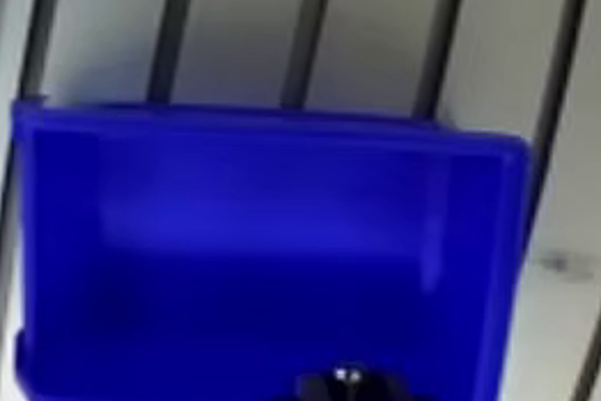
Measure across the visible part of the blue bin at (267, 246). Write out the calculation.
Actual size: about 16.8 cm
Edge pixels: (24, 262), (514, 282)
Size in the image = sqrt((514 - 24)^2 + (282 - 262)^2) = 490 px
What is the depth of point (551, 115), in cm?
32.3
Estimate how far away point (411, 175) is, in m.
0.33
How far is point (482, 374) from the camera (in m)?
0.28
